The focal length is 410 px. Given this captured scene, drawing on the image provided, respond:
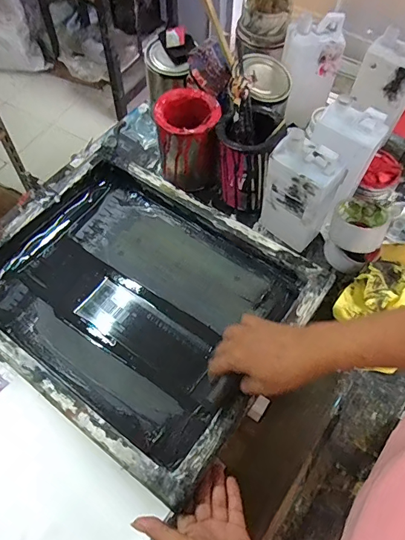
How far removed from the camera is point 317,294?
62.0cm

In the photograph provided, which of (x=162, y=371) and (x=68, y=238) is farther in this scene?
(x=68, y=238)

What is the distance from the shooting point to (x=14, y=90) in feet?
7.060

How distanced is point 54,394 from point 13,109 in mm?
2037

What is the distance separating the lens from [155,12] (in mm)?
2283

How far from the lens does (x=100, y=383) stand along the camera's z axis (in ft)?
1.962

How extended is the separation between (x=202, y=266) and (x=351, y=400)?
0.313 metres

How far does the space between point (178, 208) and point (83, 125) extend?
1.689m

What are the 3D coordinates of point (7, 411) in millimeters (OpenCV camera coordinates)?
(-287, 208, 600)

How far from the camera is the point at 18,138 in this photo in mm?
2131

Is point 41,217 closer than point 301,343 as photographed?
No

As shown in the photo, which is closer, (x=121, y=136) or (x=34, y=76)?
(x=121, y=136)

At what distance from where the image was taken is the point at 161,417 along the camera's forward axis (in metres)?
0.572

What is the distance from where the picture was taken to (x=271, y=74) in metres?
0.715

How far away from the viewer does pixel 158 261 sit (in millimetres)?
707

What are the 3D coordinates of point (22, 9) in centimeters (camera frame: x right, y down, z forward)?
(-95.2, -137.7, 215.3)

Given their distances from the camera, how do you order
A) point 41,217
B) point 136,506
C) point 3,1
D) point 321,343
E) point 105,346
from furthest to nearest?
1. point 3,1
2. point 41,217
3. point 105,346
4. point 136,506
5. point 321,343

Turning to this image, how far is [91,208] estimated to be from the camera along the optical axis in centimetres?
78.0

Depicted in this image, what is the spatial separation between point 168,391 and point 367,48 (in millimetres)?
646

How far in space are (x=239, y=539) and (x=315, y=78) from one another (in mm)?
737

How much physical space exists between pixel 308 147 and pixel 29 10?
2254mm

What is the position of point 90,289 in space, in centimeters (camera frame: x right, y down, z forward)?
(-18.6, 3.2, 68.2)

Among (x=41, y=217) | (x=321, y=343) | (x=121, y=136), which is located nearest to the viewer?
(x=321, y=343)
